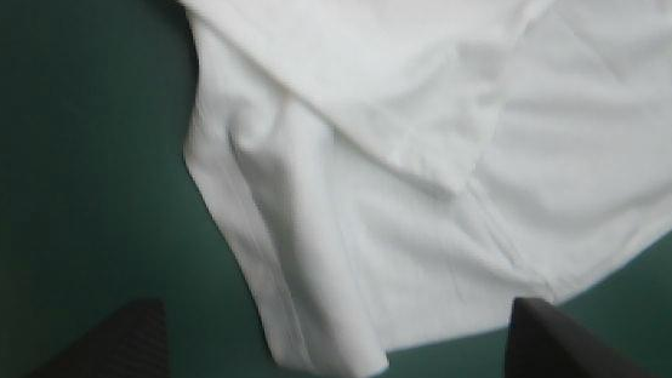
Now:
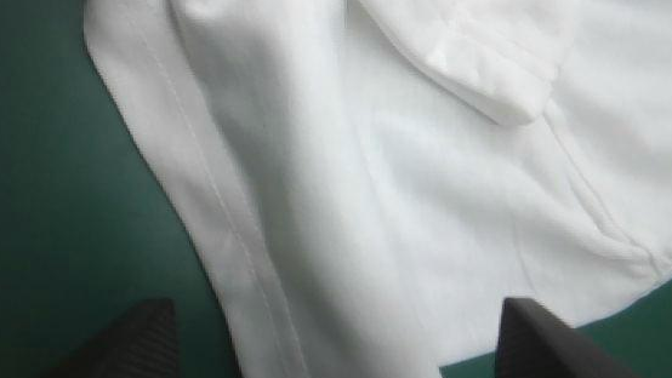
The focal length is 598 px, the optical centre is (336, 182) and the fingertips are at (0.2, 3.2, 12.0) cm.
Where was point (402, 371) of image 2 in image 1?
[354, 339]
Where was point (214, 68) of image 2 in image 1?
[254, 175]
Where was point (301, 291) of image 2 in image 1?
[300, 297]
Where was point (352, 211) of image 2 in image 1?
[331, 252]
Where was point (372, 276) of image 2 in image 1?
[342, 288]
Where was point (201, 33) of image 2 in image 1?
[248, 156]
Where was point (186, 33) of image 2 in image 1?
[239, 156]
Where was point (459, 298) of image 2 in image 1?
[410, 306]
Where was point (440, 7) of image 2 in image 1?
[394, 130]
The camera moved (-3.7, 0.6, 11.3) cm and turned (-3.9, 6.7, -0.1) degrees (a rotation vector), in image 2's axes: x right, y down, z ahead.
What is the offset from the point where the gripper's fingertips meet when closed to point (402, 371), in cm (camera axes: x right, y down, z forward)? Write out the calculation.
Same point in image 1: (354, 339)
Lens distortion: small
Without the rotation = (354, 339) rotated by (3.9, -6.7, 0.1) degrees = (284, 297)
Shift in x = 284 − 402 = -118 px
Pixels from centre = 284 − 336 = -52 px
Depth = (focal length × move right − pixels from centre × move ahead) / shift = (598 × (-3.7) − (-52) × 11.3) / (-118) = (-2212.6 − (-587.6)) / (-118) = -1625 / (-118) = 13.8 cm
Right of the camera = (x − centre x) × depth / focal length = (402 − 336) × 13.8 / 598 = 1.5 cm
Down from the camera = (y − centre y) × depth / focal length = (371 − 182) × 13.8 / 598 = 4.4 cm
Offset = (right, down, depth) − fingertips = (1.5, 4.4, 13.8) − (0.2, 3.2, 12.0) = (1.3, 1.2, 1.8) cm
If I closed now, would that point be between the fingertips? maybe
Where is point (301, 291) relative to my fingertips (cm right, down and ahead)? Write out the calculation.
Same point in image 1: (300, 297)
Lens distortion: small
Without the rotation = (300, 297) rotated by (3.9, -6.7, 0.1) degrees = (230, 256)
Shift in x = 230 − 301 = -71 px
Pixels from centre = 230 − 336 = -106 px
Depth = (focal length × move right − pixels from centre × move ahead) / shift = (598 × (-3.7) − (-106) × 11.3) / (-71) = (-2212.6 − (-1197.8)) / (-71) = -1014.8 / (-71) = 14.3 cm
Right of the camera = (x − centre x) × depth / focal length = (301 − 336) × 14.3 / 598 = -0.8 cm
Down from the camera = (y − centre y) × depth / focal length = (291 − 182) × 14.3 / 598 = 2.6 cm
Offset = (right, down, depth) − fingertips = (-0.8, 2.6, 14.3) − (0.2, 3.2, 12.0) = (-1.0, -0.6, 2.3) cm
If I closed now, would that point be between the fingertips? no
